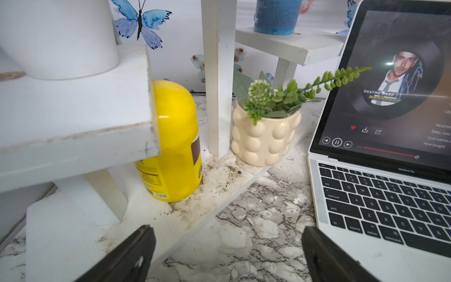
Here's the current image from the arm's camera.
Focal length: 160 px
Left or right: which way must the jaws travel to line up with the laptop at column 379, row 151?
A. right
B. left
A
I need the approach-axis distance from the fingertips to the laptop at column 379, row 151.
A. 25.7 cm
B. 14.9 cm
B
